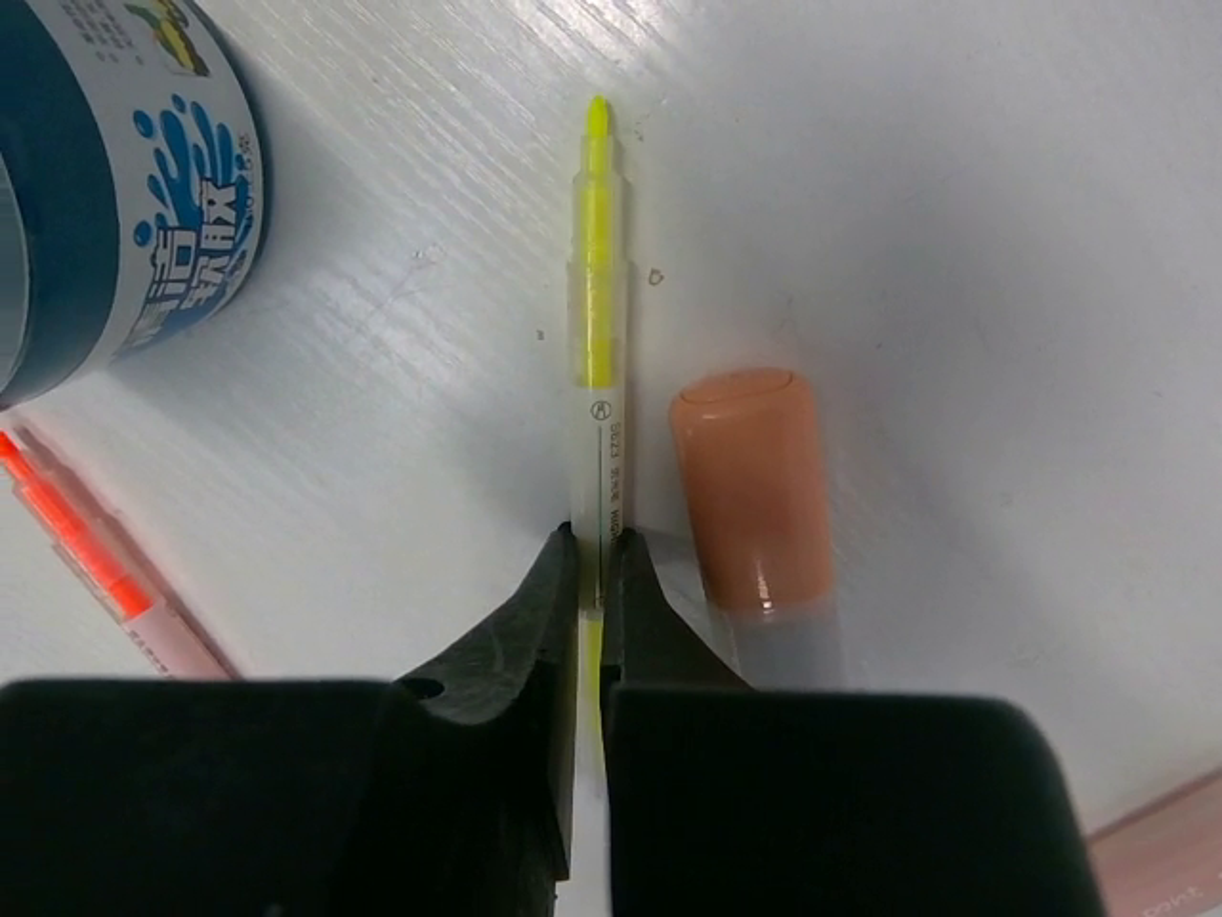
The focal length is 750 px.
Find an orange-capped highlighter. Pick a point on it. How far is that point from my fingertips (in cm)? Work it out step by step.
Where the fingertips would meet: at (597, 549), depth ≈ 14.9 cm
Orange-capped highlighter: at (745, 428), depth ≈ 12.1 cm
Forward = object depth − fingertip depth = 12.1 − 14.9 = -2.8 cm
Right of the fingertips ≈ 2.5 cm
Down from the fingertips ≈ -2.3 cm
Distance = √(forward² + right² + down²) = √((-2.8)² + 2.5² + (-2.3)²) = 4.4 cm
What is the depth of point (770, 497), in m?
0.125
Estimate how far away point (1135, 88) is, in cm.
11.1
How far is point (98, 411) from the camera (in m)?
0.146
